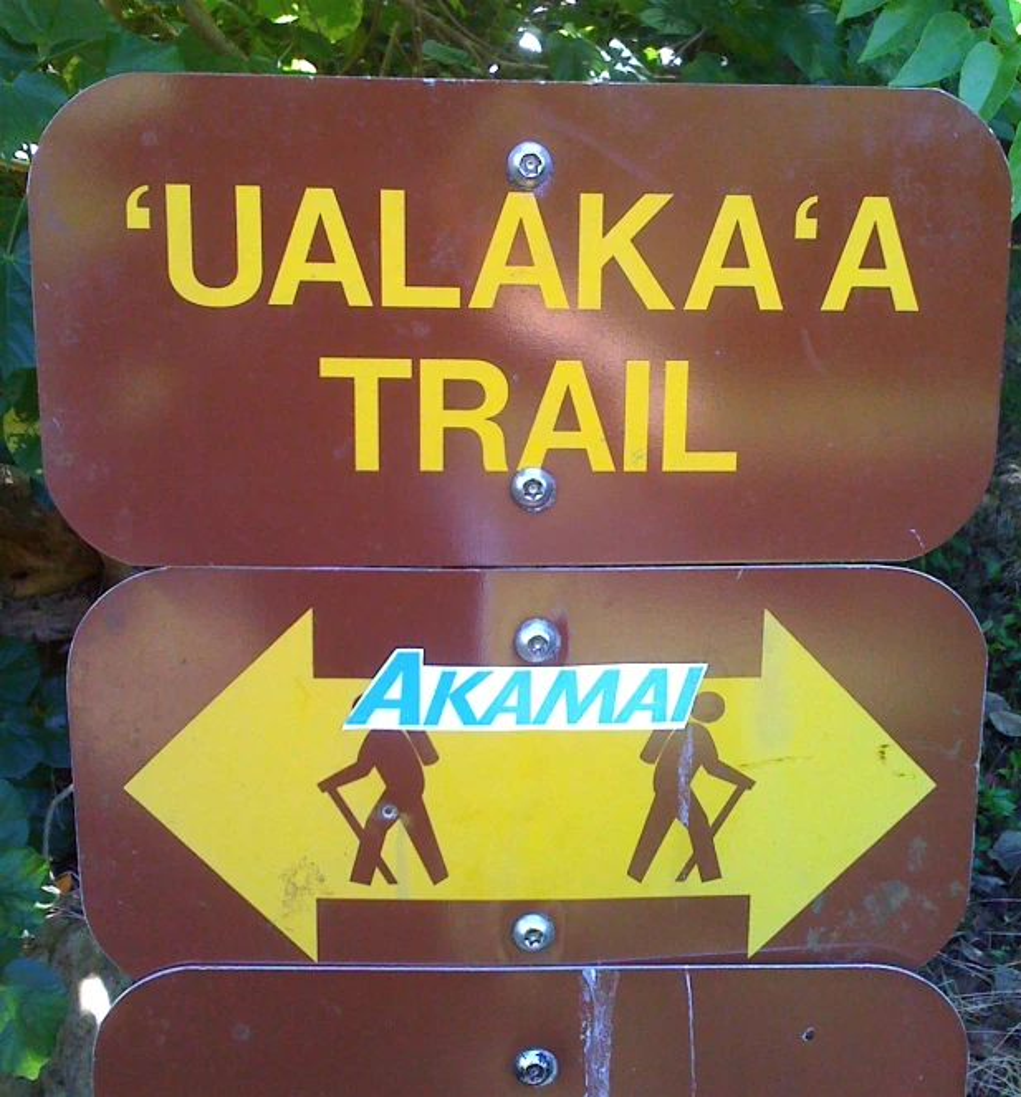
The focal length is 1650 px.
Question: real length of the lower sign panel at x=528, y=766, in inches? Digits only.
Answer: 11.7

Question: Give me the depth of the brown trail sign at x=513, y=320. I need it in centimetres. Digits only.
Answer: 52.2

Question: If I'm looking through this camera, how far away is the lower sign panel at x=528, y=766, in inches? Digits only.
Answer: 21.5

